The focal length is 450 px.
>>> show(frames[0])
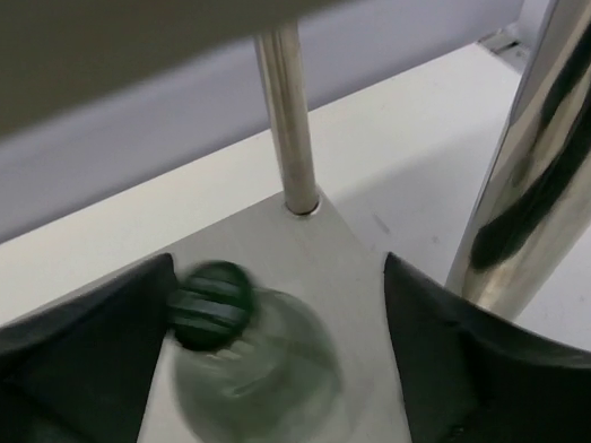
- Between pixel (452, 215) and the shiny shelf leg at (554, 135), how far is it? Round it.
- around 33 cm
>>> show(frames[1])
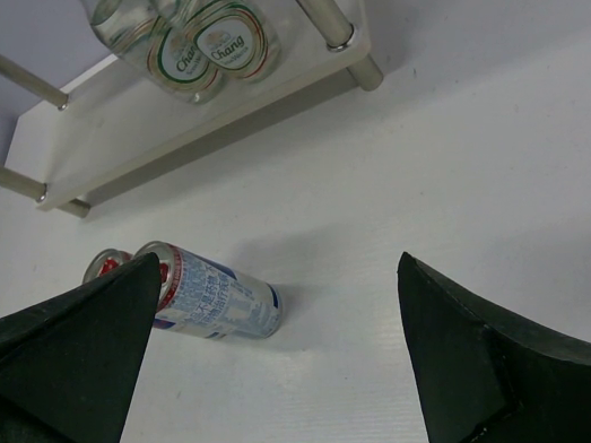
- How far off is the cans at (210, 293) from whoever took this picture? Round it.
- around 32 cm
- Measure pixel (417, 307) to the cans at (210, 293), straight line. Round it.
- around 22 cm
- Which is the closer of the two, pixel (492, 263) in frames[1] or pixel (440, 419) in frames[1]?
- pixel (440, 419) in frames[1]
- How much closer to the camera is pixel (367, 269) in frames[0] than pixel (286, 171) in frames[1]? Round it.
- 15 cm
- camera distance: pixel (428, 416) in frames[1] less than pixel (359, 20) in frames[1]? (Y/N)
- Y
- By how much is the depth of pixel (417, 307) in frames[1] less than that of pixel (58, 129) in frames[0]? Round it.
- 24 cm
